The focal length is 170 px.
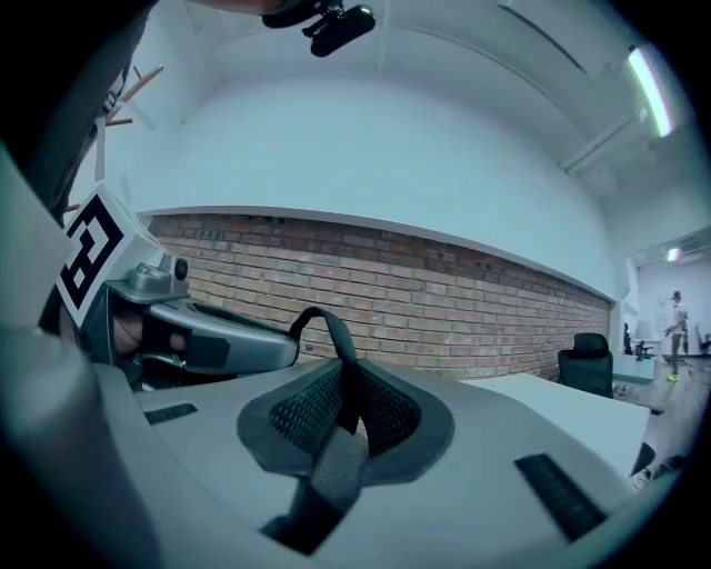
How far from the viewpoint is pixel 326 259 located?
76.3 centimetres

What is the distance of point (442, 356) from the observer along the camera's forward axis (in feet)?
2.329

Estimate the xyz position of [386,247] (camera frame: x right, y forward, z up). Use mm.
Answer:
(161, 783, 160)

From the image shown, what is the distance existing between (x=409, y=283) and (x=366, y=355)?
1.247 feet

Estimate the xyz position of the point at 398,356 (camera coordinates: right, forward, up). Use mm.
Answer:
(207, 705, -342)

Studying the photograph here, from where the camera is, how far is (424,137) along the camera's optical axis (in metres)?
0.730

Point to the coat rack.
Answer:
[126, 95]

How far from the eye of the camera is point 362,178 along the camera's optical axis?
67.0 centimetres

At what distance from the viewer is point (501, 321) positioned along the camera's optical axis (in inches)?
29.42

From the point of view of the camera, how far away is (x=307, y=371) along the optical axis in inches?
3.43

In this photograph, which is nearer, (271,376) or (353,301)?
(271,376)

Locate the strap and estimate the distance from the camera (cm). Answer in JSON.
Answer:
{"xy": [349, 389], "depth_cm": 10.2}

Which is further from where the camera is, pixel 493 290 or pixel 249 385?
pixel 493 290

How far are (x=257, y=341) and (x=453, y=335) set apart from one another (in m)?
0.876

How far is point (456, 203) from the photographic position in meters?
0.679

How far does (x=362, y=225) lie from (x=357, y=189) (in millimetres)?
155

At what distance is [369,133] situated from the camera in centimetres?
71.2

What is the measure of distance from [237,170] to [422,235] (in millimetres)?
970

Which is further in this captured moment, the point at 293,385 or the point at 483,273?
the point at 483,273
